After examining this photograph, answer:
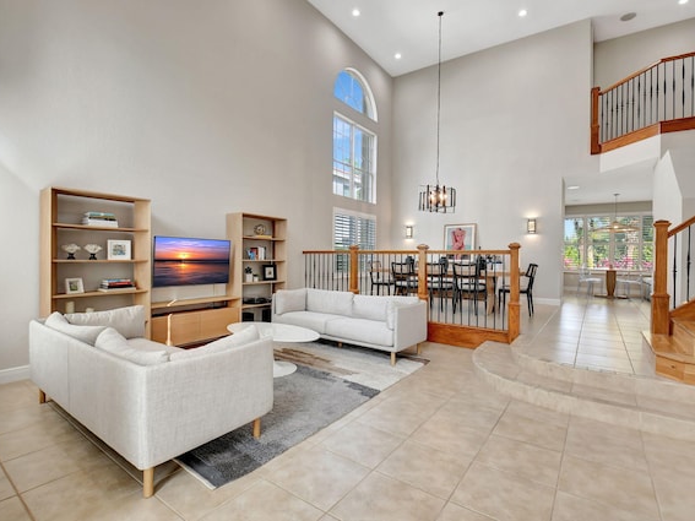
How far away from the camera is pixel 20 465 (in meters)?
2.18

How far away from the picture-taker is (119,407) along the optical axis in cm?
198

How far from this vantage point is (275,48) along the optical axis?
6.44 m

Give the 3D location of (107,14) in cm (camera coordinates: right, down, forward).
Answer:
(-290, -298, 423)

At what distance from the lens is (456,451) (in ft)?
7.99

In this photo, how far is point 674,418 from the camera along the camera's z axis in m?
2.74

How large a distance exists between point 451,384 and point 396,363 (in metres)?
0.80

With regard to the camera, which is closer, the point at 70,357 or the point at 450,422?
the point at 70,357

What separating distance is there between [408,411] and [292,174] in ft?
16.8

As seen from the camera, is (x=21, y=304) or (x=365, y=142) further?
(x=365, y=142)

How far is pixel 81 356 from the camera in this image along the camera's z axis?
2.29m

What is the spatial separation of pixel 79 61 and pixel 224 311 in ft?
11.5

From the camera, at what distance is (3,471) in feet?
6.95

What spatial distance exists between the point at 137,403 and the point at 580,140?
28.2 feet

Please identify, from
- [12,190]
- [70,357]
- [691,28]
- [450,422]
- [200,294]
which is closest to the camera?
[70,357]

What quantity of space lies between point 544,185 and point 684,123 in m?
2.41

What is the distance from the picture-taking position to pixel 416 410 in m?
3.08

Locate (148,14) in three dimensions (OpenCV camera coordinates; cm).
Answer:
(-262, -325, 463)

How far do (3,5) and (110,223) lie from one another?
230cm

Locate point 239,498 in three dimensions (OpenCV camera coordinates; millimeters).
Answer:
(-591, 1299, 1927)

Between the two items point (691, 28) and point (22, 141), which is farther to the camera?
point (691, 28)

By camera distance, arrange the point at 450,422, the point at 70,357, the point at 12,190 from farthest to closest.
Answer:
the point at 12,190
the point at 450,422
the point at 70,357

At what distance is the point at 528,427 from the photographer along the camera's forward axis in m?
2.82
